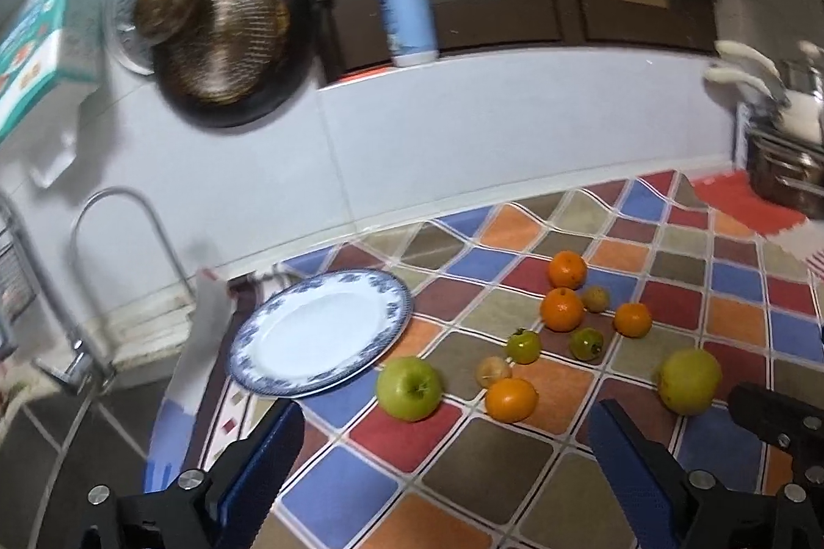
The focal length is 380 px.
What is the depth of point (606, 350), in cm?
30.6
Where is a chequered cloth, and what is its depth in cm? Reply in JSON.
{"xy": [438, 542], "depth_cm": 19.6}
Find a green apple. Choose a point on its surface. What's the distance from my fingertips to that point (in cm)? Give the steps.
Where the fingertips would meet: pixel (444, 396), depth ~ 13.1 cm
Green apple: pixel (408, 388), depth ~ 26.3 cm
Forward = object depth - fingertip depth = 26.3 - 13.1 = 13.2 cm
Right of the fingertips ~ -2.6 cm
Down from the fingertips ~ 3.0 cm
Total distance = sqrt(forward**2 + right**2 + down**2) = sqrt(13.2**2 + (-2.6)**2 + 3.0**2) = 13.8 cm
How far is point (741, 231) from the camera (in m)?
0.410
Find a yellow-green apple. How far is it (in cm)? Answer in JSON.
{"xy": [689, 380], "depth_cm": 21.3}
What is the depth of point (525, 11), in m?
0.437
